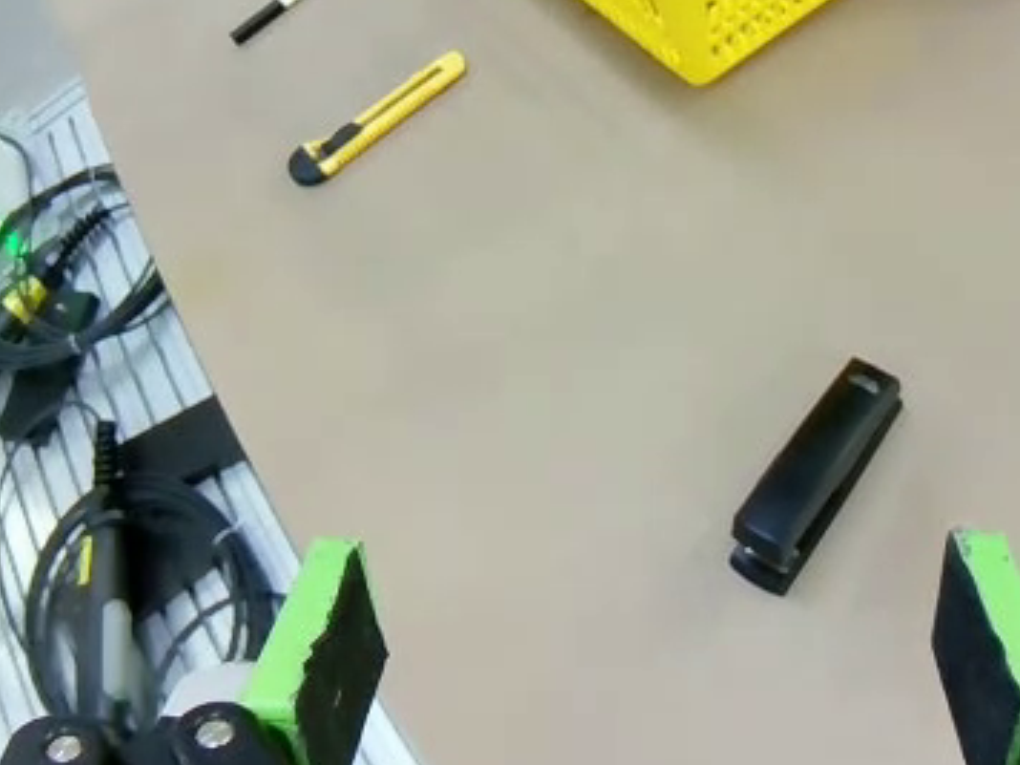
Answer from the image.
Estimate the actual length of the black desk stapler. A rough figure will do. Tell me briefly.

Probably 12cm.

